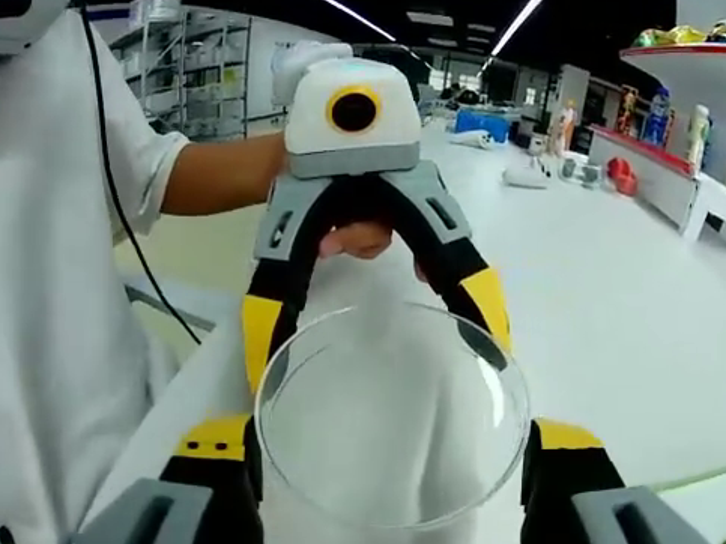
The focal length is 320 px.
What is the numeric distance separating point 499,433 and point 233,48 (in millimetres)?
5309

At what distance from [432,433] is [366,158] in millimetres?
146

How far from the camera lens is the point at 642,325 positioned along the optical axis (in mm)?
213

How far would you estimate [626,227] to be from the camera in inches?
16.99

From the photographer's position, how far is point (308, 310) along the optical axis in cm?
22.9

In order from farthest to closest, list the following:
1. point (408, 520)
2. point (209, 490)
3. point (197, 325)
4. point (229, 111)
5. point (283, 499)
point (229, 111), point (197, 325), point (283, 499), point (408, 520), point (209, 490)

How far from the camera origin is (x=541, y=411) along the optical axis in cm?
15.5

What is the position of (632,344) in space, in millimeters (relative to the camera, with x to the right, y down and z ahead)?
(228, 64, 194)

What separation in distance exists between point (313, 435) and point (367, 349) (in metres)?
0.050

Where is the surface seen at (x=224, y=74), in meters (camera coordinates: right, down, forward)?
(-2.165, -2.928, 3.760)

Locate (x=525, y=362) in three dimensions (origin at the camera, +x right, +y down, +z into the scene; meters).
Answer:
(0.109, 0.062, 0.188)

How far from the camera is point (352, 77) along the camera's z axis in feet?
0.459

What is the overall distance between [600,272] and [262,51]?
6.087 meters

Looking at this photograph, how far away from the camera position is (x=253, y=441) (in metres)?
0.093

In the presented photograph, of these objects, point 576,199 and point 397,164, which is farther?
point 576,199

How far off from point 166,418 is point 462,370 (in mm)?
163

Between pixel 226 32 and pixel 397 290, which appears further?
pixel 226 32

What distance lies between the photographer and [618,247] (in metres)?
0.354

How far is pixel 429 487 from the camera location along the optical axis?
0.093m

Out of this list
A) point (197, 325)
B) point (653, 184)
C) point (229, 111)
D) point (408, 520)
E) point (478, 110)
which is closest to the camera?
point (408, 520)

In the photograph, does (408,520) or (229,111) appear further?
(229,111)

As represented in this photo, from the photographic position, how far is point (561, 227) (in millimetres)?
388

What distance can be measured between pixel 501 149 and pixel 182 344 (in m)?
0.990
